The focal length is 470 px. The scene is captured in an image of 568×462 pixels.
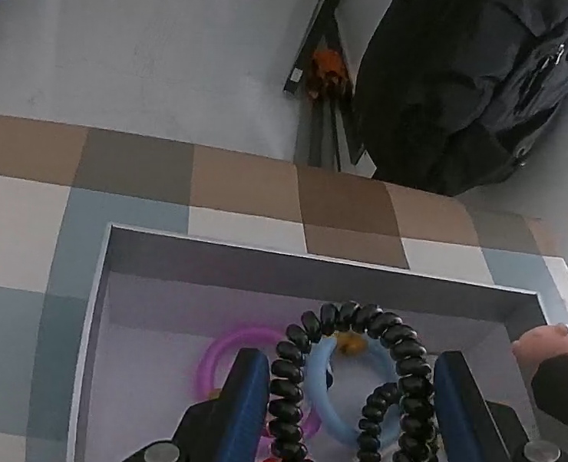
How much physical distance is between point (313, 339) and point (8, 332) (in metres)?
0.128

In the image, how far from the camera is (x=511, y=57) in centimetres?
39.4

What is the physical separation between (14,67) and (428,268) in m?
1.005

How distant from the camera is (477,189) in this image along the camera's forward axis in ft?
1.941

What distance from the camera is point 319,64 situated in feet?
3.627

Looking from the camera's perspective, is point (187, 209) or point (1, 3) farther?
point (1, 3)

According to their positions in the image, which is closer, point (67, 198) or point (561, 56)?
point (67, 198)

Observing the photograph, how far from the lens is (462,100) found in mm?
446

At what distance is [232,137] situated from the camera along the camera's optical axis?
3.183 feet

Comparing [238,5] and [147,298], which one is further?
[238,5]

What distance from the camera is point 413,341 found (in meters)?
0.122

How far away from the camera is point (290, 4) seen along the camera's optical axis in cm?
154.3

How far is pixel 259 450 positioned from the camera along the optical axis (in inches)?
6.49

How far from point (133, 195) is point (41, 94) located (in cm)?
81.2

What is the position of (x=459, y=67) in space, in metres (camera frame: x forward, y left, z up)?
(0.429, -0.170, 0.166)

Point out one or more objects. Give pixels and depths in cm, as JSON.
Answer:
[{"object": "grey box", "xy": [318, 262], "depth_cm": 16.4}]

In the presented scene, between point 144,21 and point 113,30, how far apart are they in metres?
0.110

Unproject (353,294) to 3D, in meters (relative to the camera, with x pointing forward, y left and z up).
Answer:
(0.180, -0.027, -0.024)
